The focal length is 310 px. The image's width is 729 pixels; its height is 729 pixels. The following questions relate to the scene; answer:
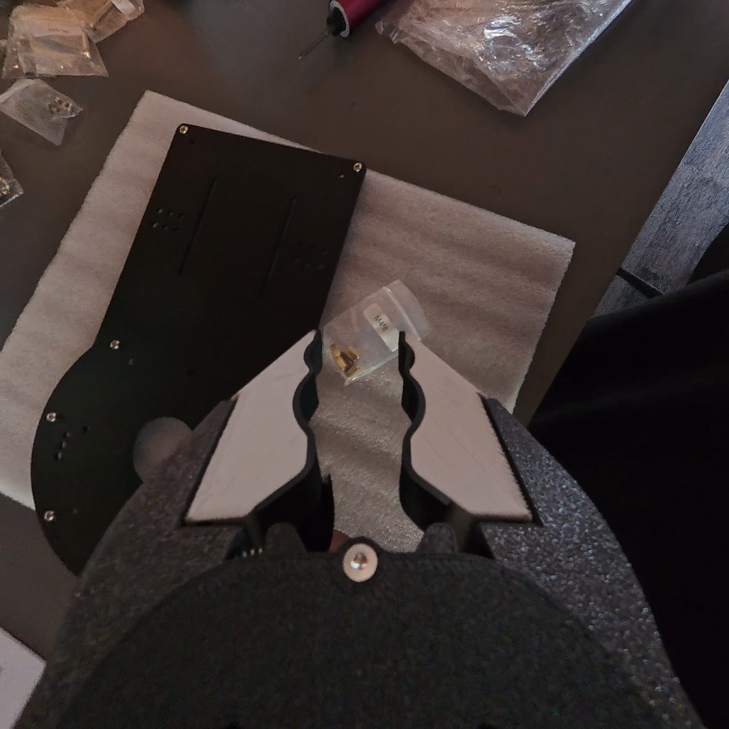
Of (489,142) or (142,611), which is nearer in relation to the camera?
(142,611)

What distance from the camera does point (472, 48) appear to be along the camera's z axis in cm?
20.1

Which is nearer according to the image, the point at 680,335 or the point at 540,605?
the point at 540,605

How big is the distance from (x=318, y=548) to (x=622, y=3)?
39.2 centimetres

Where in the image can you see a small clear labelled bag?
(374, 335)

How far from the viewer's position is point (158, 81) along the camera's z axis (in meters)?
0.223

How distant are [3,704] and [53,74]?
1.357 ft

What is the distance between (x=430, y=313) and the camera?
186 mm

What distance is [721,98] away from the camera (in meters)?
1.326

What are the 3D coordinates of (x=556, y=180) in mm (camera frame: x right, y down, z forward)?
(122, -117, 195)

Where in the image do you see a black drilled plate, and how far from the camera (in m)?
(221, 295), 0.187 m

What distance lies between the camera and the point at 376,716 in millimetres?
37

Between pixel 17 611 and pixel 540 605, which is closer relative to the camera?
pixel 540 605

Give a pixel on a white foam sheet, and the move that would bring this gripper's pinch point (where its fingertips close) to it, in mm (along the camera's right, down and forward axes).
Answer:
(473, 256), offset (67, -52, 36)

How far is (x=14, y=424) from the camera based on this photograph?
0.635ft

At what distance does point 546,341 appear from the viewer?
0.602ft

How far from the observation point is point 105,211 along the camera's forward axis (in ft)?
0.685

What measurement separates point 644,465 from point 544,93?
23.7cm

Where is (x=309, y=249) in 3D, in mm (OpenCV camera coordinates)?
(-34, -71, 188)

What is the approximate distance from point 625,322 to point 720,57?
18.1 cm
